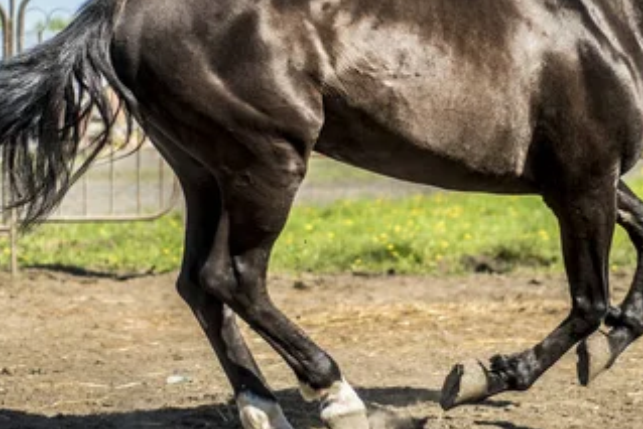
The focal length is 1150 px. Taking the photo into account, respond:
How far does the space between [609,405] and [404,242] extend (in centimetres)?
554

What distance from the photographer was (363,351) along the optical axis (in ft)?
21.9

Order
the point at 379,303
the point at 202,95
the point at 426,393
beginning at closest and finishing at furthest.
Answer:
the point at 202,95 < the point at 426,393 < the point at 379,303

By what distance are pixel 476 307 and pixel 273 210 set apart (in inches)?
158

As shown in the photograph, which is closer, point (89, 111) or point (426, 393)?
point (89, 111)

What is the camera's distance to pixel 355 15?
4222mm

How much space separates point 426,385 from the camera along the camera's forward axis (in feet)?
18.8

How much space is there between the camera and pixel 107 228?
1263 cm

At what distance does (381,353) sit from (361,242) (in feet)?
14.1

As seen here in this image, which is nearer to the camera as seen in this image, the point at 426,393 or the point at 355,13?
the point at 355,13

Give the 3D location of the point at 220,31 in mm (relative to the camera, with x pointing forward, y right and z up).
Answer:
(4120, -358, 653)

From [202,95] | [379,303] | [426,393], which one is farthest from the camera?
[379,303]

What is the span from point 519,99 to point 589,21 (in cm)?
48

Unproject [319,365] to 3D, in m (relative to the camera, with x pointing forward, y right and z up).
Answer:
(4.29, 0.00, -0.55)

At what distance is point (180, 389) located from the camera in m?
5.84

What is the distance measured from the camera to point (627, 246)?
32.2 ft

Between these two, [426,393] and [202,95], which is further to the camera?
[426,393]

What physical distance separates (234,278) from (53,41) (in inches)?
45.6

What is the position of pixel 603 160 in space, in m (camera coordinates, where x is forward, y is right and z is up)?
(4.47, 1.11, 0.21)

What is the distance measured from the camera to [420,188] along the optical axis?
69.9 feet

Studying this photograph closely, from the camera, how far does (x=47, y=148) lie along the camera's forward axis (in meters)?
4.52

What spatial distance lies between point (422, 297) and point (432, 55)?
4406 mm

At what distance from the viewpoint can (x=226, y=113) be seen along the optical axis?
414 cm
